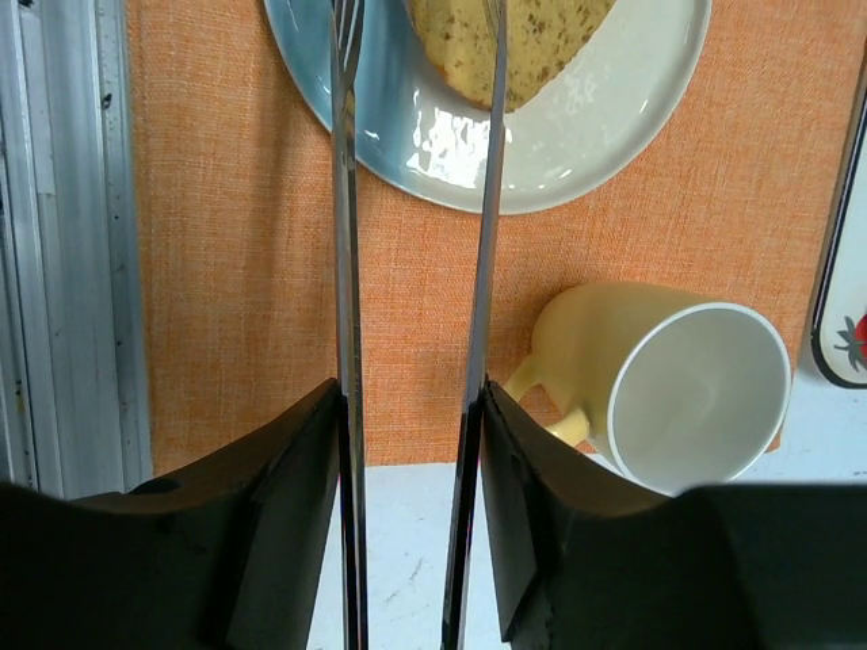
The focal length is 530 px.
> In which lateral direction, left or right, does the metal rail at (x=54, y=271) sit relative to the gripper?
left
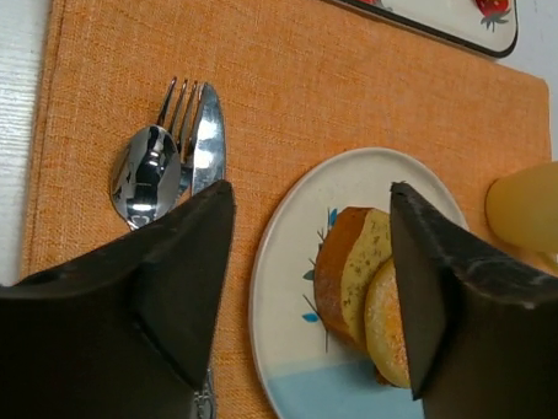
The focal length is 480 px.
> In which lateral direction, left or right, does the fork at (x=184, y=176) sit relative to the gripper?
left
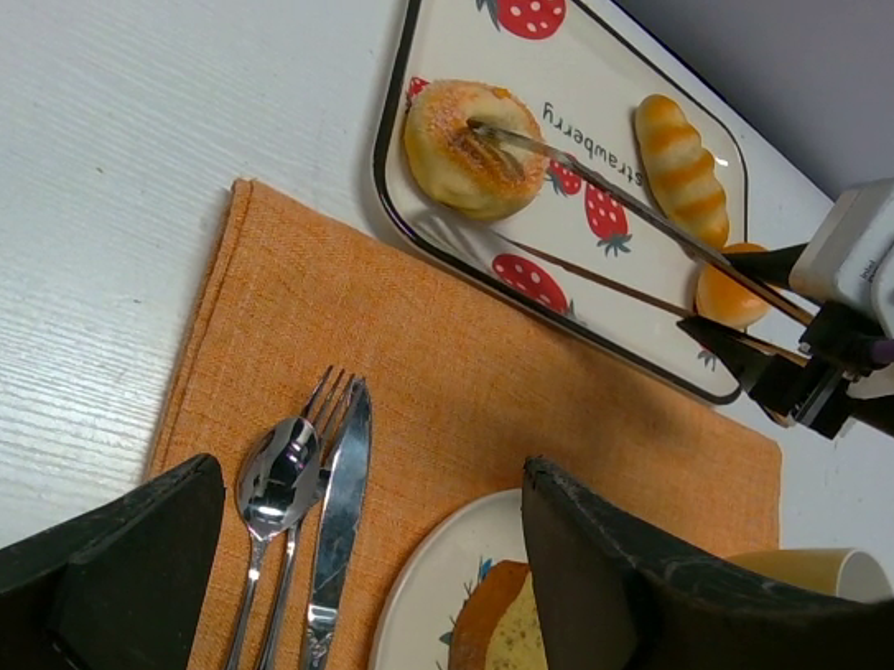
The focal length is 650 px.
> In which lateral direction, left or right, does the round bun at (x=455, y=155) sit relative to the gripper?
right
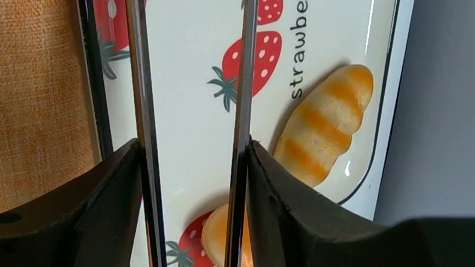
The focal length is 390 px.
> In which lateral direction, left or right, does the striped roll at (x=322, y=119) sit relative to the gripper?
right
